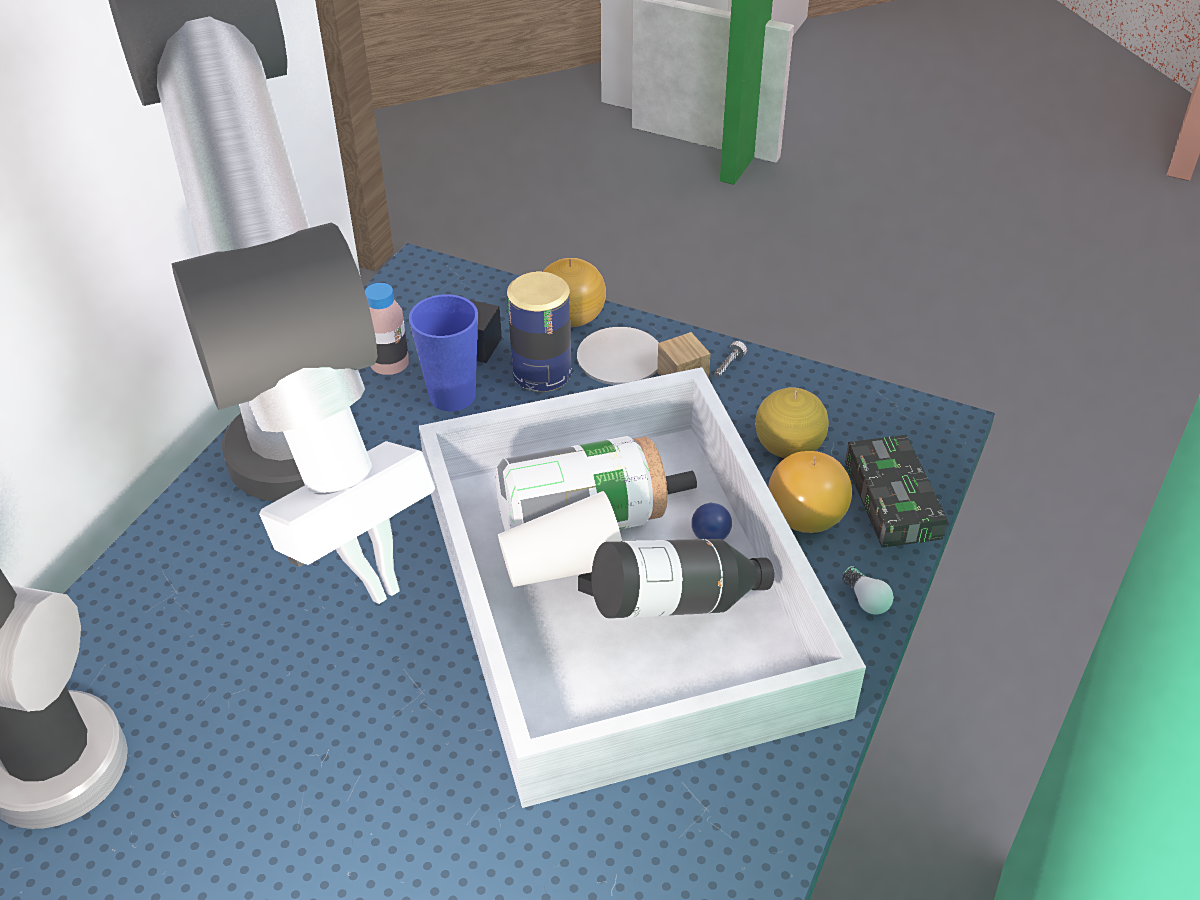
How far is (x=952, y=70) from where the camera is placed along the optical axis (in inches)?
145.72

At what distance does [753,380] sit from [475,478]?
337 mm

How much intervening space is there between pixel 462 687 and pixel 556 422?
30.4cm

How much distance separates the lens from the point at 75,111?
122.1cm

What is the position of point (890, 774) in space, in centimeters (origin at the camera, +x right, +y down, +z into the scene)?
(46.0, 51.4, 210.3)

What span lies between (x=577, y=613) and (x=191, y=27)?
60.5 cm

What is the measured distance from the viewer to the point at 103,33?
4.015ft

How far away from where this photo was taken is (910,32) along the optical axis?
386.2 cm

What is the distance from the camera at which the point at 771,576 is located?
3.969ft

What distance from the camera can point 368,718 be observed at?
116.5 cm

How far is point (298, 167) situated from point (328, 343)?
756mm

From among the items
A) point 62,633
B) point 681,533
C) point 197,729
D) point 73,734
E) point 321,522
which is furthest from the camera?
point 681,533

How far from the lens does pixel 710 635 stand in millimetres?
1224

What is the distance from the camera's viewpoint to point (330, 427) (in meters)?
0.922

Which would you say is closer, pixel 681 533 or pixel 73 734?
pixel 73 734

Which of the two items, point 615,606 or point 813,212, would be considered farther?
point 813,212

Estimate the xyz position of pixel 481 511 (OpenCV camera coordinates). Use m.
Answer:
(-0.119, 0.062, 1.337)
